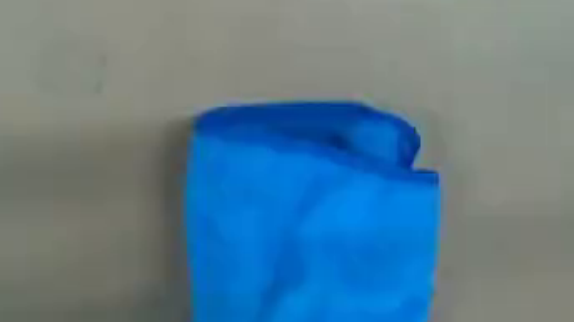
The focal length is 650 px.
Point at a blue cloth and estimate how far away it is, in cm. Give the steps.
Location: (309, 206)
Opposite edges: (191, 270), (429, 304)
Size in pixels = √((429 − 191)² + (304 − 270)²) = 240 px
Physical size ≈ 10.0 cm
Distance = focal length × physical size ÷ size in pixels = 650 × 10.0 ÷ 240 = 27.1 cm
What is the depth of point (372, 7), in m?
0.280
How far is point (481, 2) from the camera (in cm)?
28.1
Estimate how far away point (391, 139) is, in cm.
25.8
